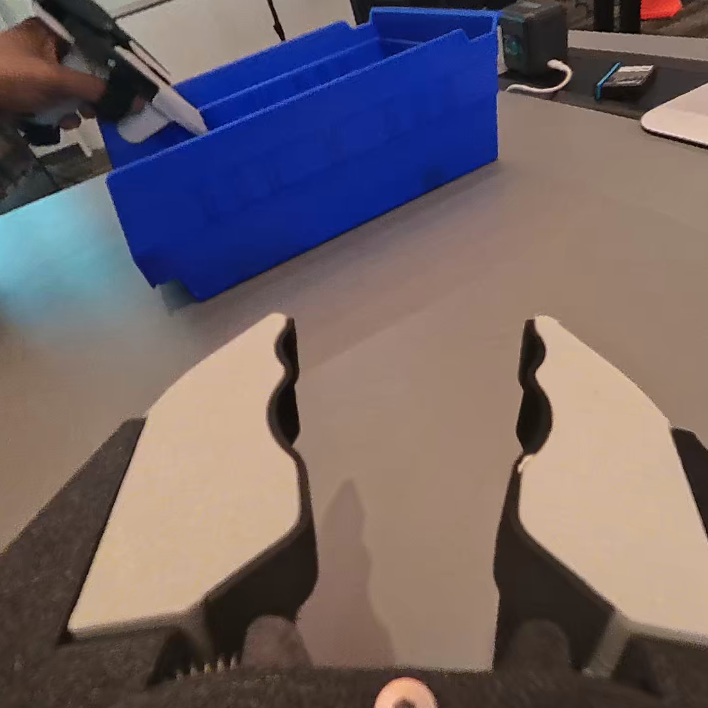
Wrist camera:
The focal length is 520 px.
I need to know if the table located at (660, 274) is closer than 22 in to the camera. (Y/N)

Y

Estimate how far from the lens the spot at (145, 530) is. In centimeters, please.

7.4 cm

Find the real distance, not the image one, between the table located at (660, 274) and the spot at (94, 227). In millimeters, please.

547 mm

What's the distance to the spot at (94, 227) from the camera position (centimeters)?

58.2 cm

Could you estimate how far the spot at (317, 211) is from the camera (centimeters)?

37.3 cm

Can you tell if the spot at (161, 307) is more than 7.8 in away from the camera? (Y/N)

Y

